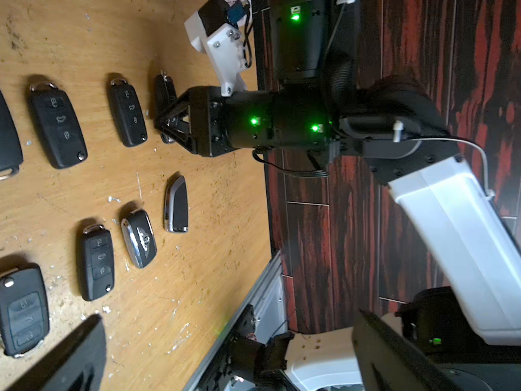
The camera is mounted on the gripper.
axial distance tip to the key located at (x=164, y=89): 296 millimetres.
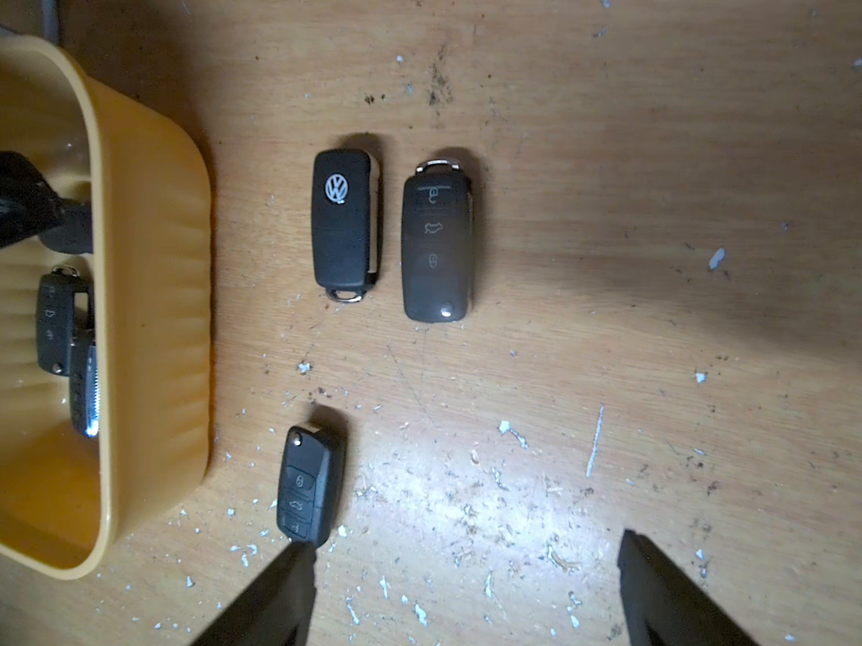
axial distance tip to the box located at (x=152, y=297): 118 millimetres.
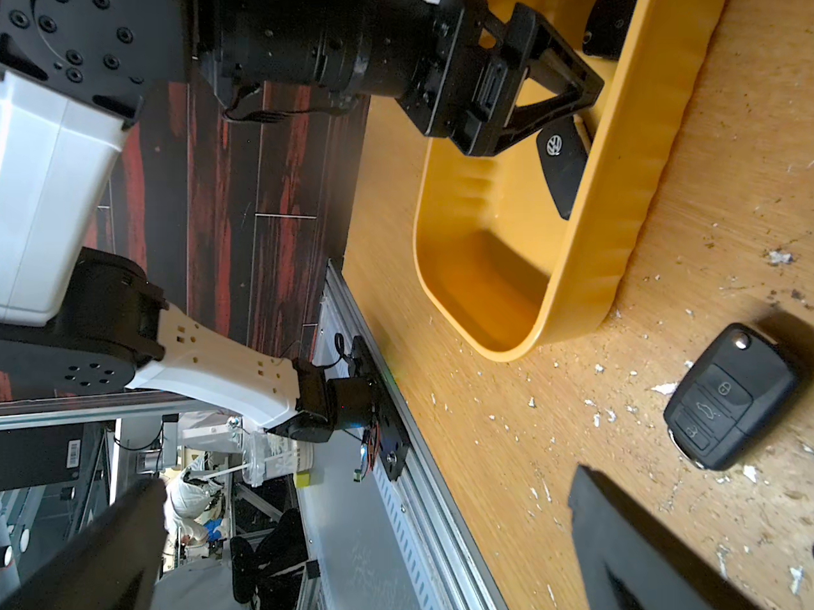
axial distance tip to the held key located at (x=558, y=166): 206 millimetres.
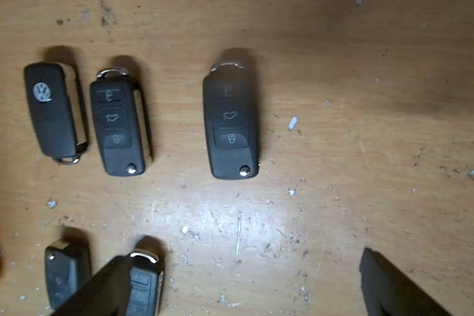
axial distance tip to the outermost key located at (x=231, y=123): 69 millimetres.
